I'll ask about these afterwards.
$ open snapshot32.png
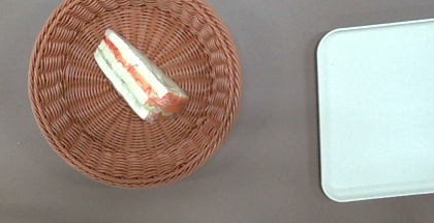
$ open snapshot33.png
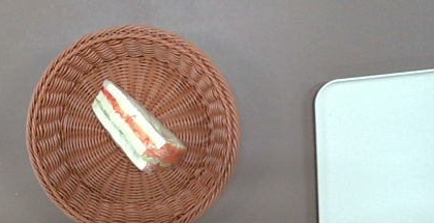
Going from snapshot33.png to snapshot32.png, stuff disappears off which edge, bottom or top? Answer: Top
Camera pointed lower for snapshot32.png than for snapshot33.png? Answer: Yes
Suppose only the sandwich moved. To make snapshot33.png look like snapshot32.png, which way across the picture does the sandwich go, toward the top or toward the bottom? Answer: Toward the top
